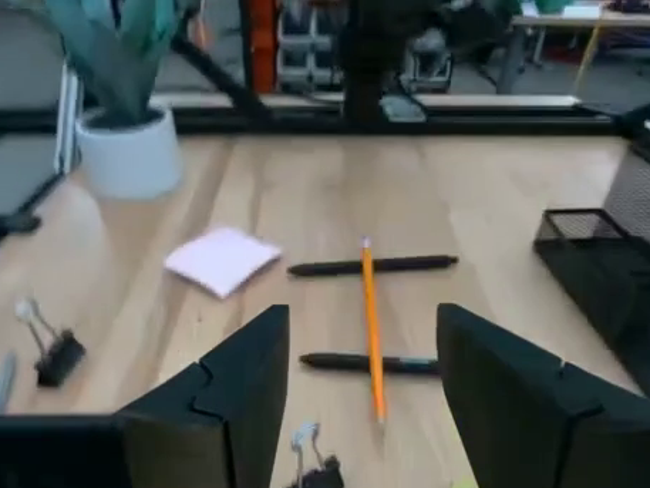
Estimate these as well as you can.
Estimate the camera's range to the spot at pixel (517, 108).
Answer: That's 68.3 cm.
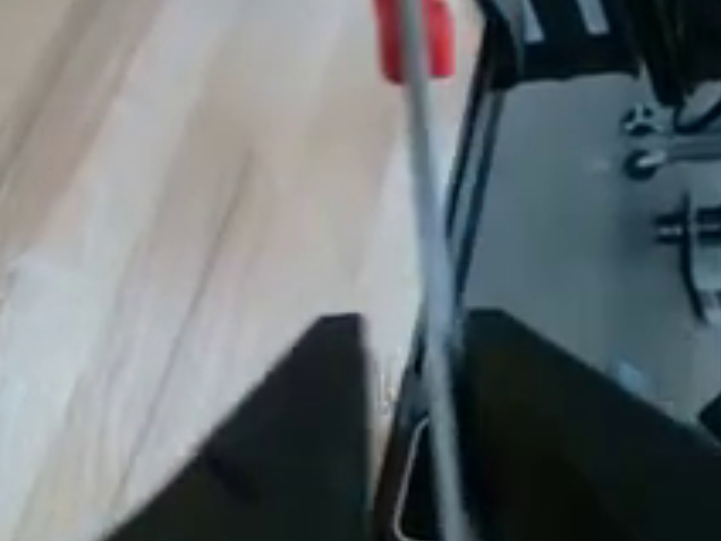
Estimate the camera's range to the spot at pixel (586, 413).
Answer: That's 8.3 cm.
